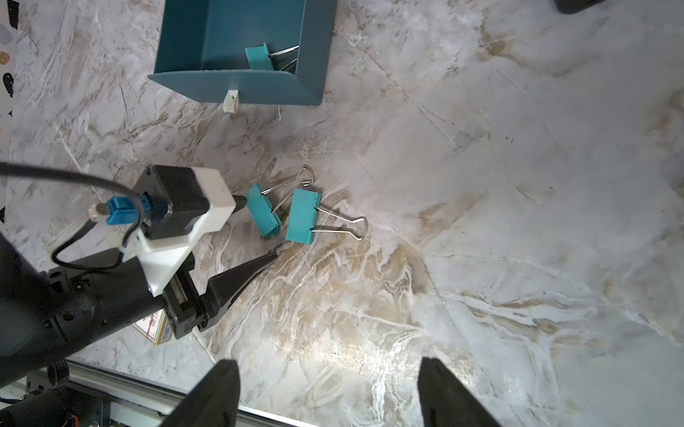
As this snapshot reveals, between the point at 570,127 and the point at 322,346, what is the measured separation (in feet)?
0.906

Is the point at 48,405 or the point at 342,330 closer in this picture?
the point at 342,330

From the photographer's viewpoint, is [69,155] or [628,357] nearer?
[628,357]

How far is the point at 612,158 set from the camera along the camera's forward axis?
0.699ft

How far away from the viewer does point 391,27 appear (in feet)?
0.902

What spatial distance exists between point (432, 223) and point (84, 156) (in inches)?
21.19

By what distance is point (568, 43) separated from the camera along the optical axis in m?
0.226

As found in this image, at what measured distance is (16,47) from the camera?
0.572 m

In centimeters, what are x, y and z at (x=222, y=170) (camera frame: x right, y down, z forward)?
(-14.6, -4.9, 33.4)

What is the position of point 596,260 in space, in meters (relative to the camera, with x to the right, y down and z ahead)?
(0.186, 0.032, 0.213)

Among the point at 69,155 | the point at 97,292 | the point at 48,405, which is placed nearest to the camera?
the point at 97,292

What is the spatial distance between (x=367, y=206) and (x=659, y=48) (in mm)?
235

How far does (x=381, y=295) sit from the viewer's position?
0.858ft

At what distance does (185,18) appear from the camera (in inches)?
12.87

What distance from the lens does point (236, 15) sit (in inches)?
13.46

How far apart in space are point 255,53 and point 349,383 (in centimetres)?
34.0

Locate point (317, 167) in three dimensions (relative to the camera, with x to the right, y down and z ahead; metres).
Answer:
(-0.026, -0.045, 0.291)

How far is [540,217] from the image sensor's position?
0.739ft

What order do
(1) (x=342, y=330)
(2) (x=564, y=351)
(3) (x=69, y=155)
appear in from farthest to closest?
1. (3) (x=69, y=155)
2. (1) (x=342, y=330)
3. (2) (x=564, y=351)

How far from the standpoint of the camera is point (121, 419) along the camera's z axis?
366mm

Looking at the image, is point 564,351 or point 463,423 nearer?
point 463,423

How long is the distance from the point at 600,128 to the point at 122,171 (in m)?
0.549

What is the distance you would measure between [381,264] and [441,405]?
184 mm
